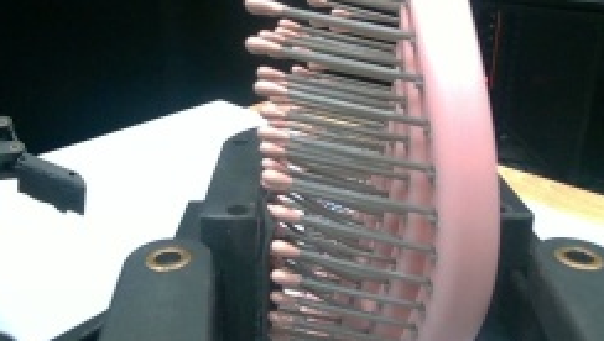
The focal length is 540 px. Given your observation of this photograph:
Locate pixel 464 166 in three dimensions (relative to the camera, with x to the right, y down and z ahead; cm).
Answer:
(2.0, -0.1, 6.8)

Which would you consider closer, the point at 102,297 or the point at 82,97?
the point at 102,297

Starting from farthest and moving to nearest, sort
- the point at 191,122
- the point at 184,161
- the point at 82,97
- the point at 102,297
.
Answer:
the point at 82,97, the point at 191,122, the point at 184,161, the point at 102,297

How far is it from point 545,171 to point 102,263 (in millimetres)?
1690

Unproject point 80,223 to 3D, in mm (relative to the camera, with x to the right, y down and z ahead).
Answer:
(-181, 43, 440)

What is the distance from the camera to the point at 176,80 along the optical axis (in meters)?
1.486

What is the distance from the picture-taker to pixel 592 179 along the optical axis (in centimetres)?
180.0

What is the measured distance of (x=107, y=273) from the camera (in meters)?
0.384

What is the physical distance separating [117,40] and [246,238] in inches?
53.72

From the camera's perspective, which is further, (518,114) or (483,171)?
(518,114)

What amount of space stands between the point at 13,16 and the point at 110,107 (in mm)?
319

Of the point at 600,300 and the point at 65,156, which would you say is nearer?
the point at 600,300

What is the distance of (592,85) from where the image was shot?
1552 millimetres

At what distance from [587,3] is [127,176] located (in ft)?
3.009

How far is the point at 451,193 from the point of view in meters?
0.068

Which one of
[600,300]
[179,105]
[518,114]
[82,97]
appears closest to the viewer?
[600,300]

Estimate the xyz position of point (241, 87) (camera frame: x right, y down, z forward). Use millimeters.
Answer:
(-187, -257, 1649)

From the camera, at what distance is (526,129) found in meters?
1.902

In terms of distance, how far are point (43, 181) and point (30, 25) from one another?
3.419 ft

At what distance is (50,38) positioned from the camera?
120.1cm

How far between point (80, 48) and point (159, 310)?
1.335 metres

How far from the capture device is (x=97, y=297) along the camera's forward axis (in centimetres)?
35.9

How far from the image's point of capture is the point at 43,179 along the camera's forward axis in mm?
282
